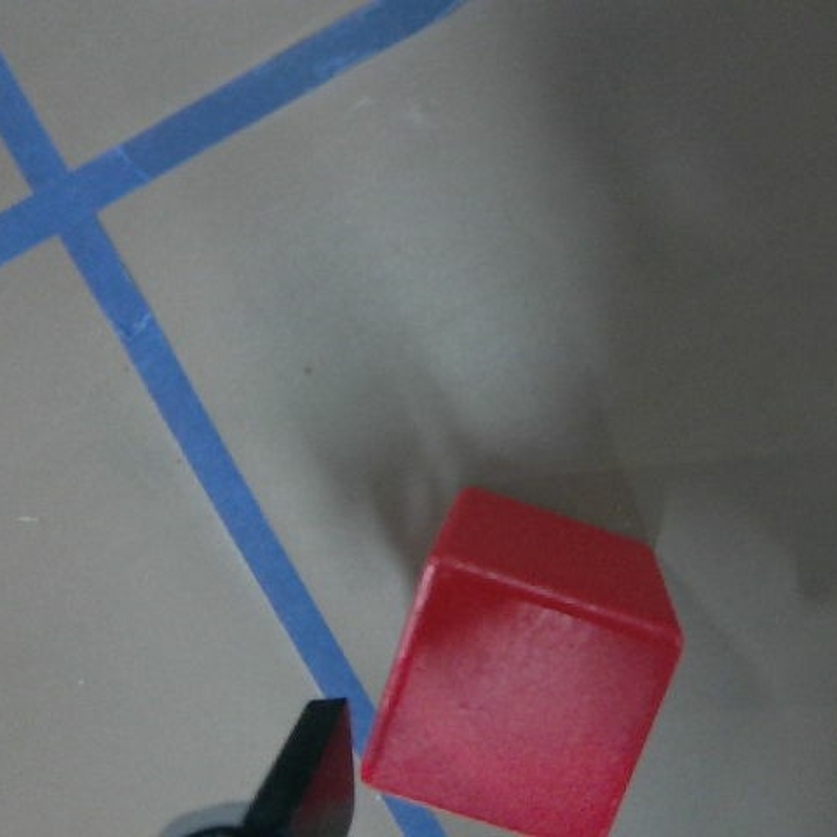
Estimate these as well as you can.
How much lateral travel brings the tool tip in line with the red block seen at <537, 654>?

1.1 centimetres left.

